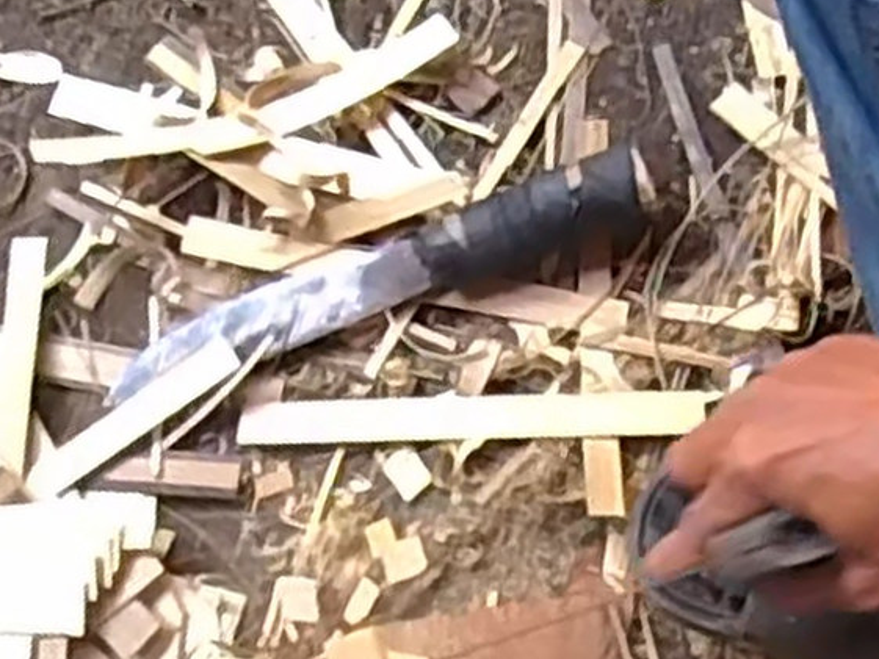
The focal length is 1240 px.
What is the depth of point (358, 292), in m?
0.65
